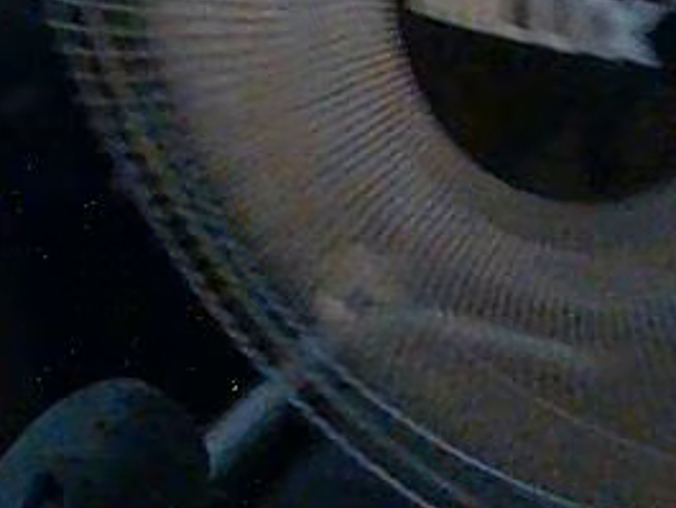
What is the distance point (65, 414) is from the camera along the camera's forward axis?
0.086 m

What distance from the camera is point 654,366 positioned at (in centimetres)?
28.4

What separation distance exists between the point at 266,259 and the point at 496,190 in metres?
0.130

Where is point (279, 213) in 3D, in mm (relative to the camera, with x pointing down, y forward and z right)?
(-14, 363, -19)

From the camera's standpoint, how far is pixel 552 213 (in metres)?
0.267

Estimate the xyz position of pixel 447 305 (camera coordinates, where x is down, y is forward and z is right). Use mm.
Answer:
(16, 324, 35)

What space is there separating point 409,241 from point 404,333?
4.4cm

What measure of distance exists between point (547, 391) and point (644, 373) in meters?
0.041

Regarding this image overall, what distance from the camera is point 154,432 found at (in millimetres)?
88

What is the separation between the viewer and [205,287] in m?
0.423

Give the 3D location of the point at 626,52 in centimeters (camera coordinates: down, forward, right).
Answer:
(-4.3, 21.8, 6.1)

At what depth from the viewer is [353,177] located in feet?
1.047

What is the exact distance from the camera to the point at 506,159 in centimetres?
25.9

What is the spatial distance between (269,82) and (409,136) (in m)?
0.062

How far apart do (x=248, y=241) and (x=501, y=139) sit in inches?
5.98

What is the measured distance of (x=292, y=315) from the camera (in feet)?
1.281

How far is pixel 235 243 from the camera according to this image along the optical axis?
1.293 ft

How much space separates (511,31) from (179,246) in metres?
0.219
